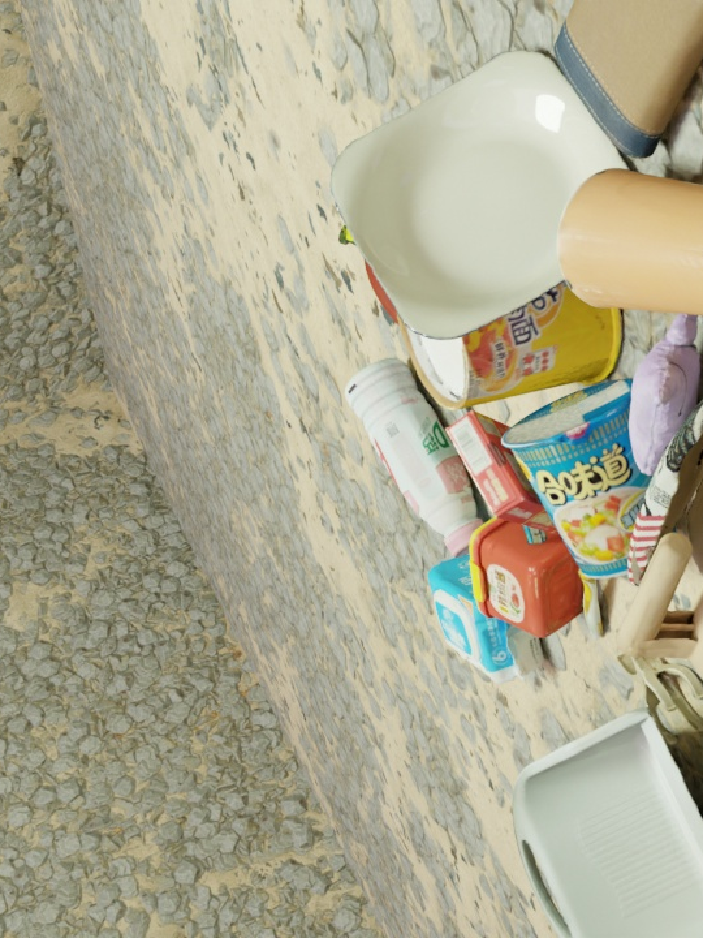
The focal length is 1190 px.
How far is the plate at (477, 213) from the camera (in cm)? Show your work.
Edges: (368, 264), (600, 126)
True span ~ 16.5 cm
Apparent span = sqrt((600 - 368)**2 + (264 - 126)**2) = 270 px
Depth = focal length * true span / apparent span = 1190 * 16.5 / 270 = 72.7 cm
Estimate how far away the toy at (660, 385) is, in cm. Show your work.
Edges: (675, 317), (653, 474)
True span ~ 9.4 cm
Apparent span = sqrt((675 - 653)**2 + (474 - 317)**2) = 159 px
Depth = focal length * true span / apparent span = 1190 * 9.4 / 159 = 70.4 cm
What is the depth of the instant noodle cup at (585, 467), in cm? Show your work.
Edges: (529, 414), (625, 573)
True span ~ 12.3 cm
Apparent span = sqrt((625 - 529)**2 + (573 - 414)**2) = 186 px
Depth = focal length * true span / apparent span = 1190 * 12.3 / 186 = 78.7 cm
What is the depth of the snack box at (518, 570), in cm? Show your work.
Edges: (525, 525), (526, 633)
True span ~ 8.8 cm
Apparent span = sqrt((526 - 525)**2 + (633 - 525)**2) = 108 px
Depth = focal length * true span / apparent span = 1190 * 8.8 / 108 = 97.0 cm
